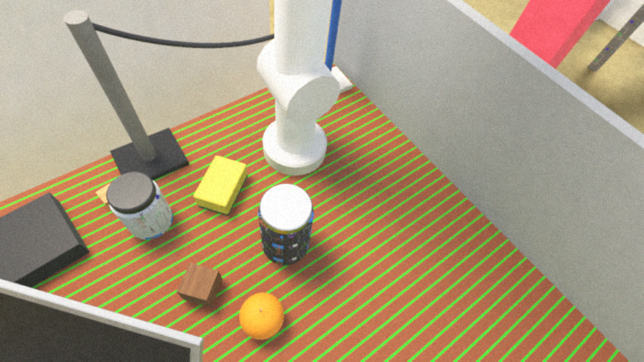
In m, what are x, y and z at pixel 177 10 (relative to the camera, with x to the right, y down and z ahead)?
(-0.326, -0.387, 0.847)

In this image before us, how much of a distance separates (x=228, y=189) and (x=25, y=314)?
305mm

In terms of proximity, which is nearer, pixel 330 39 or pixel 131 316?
pixel 131 316

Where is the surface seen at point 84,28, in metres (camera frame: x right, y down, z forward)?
(-0.272, -0.175, 0.428)

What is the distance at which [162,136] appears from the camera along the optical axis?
2.235 ft

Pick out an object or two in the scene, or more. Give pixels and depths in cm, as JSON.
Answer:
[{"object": "block", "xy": [200, 284], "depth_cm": 52.2}, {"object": "sponge", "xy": [221, 185], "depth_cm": 61.3}, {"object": "jar", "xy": [139, 205], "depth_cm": 51.3}]

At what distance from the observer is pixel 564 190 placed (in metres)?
0.517

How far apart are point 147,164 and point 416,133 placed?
49.4 cm

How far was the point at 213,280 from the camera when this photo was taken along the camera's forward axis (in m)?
0.527

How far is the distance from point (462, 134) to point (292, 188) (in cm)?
31.1

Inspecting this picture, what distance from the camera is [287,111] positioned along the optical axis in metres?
0.524

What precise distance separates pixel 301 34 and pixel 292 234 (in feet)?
0.826

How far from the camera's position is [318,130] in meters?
0.695

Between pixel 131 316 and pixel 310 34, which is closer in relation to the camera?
pixel 310 34

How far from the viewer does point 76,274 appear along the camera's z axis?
556 millimetres

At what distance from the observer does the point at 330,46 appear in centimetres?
70.3

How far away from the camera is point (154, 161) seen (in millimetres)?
651

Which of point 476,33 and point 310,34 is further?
point 476,33
